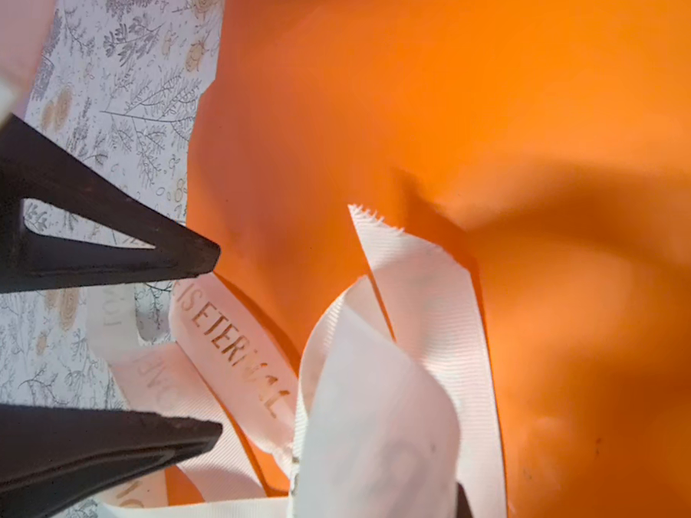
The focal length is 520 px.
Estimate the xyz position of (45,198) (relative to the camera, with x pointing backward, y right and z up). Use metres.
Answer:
(-0.171, -0.086, 0.018)

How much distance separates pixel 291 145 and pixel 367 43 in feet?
0.157

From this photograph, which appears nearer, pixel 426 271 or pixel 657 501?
pixel 657 501

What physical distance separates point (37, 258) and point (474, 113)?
15.8 centimetres

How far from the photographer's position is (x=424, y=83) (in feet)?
0.420

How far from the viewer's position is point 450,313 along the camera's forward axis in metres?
0.121

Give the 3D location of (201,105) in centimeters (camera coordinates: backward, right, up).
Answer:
(-23.9, -6.1, 6.4)

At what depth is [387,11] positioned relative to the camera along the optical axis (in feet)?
0.443

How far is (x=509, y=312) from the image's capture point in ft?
0.371

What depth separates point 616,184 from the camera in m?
0.092

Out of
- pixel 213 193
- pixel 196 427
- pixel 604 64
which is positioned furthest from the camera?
pixel 213 193

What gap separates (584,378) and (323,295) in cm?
8.8

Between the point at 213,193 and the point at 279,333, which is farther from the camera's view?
the point at 213,193

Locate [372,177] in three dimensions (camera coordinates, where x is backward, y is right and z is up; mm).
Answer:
(-147, 9, 22)

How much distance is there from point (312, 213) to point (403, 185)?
1.70 inches

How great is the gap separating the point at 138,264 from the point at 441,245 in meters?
0.120

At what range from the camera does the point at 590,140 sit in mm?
95

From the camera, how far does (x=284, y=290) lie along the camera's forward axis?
18.6cm

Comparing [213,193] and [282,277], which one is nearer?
[282,277]

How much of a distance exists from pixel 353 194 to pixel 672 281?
91 mm

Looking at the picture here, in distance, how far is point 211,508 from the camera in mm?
185

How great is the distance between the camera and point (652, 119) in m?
0.085

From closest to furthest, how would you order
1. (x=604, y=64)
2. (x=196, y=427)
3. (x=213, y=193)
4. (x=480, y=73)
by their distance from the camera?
(x=604, y=64), (x=480, y=73), (x=196, y=427), (x=213, y=193)
